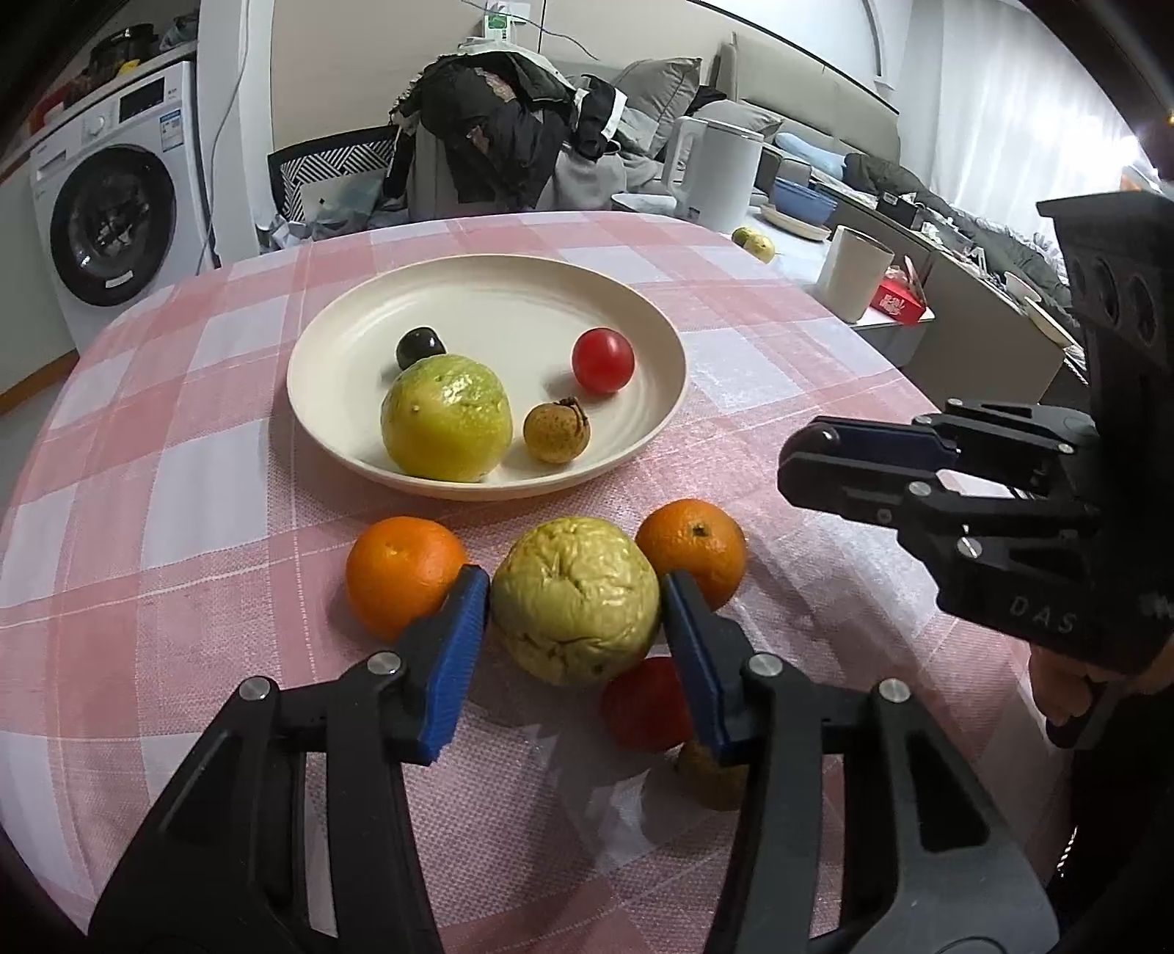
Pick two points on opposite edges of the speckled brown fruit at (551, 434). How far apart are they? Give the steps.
Actual size ≈ 2.9 cm
Edge pixels: (524, 440), (590, 426)
Apparent size = √((590 - 524)² + (440 - 426)²) = 67 px
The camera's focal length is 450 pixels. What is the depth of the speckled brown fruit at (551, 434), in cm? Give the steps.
Depth = focal length × actual size / apparent size = 450 × 2.9 / 67 = 19.5 cm
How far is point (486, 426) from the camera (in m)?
0.162
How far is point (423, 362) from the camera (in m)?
0.165
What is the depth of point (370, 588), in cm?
12.9
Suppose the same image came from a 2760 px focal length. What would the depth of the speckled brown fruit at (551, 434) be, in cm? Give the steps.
Depth = focal length × actual size / apparent size = 2760 × 2.9 / 67 = 119.5 cm
